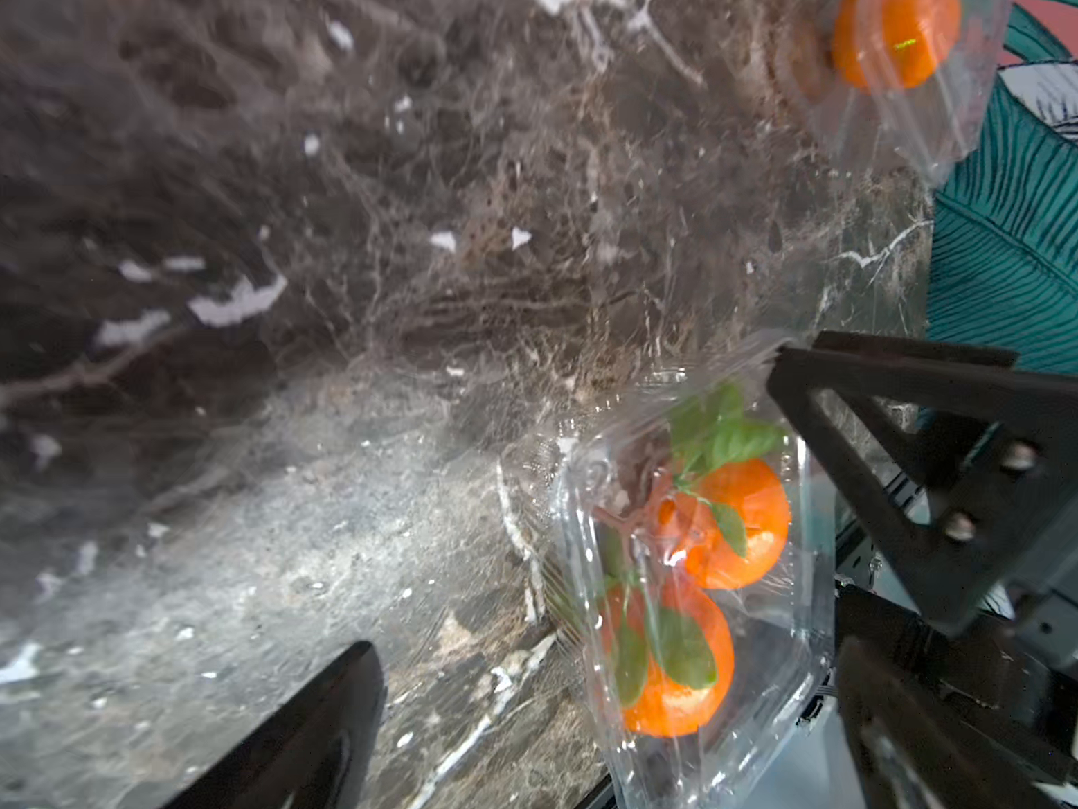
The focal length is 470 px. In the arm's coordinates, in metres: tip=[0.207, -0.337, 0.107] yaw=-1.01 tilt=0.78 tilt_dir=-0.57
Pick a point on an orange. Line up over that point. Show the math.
Orange: at (918, 52)
Going straight down, the gripper lands at: (427, 520)
Offset right in the image ~ 0.230 m
Offset up in the image ~ 0.186 m
Image right, in the arm's axes = (cos(yaw), sin(yaw)) = (cos(-1.01), sin(-1.01)) = (0.532, -0.847)
Image up, in the arm's axes = (-sin(yaw), cos(yaw)) = (0.847, 0.532)
Move = offset right * image right + offset up * image up = 0.230 * (0.532, -0.847) + 0.186 * (0.847, 0.532) = (0.280, -0.096) m
New position = tip + move = (0.207, -0.337) + (0.280, -0.096) = (0.487, -0.433) m
Length of the move = sqrt(0.280**2 + (-0.096)**2) = 0.296 m
Lined up before moving (within 0.02 m)? 0.296 >= 0.02, so no
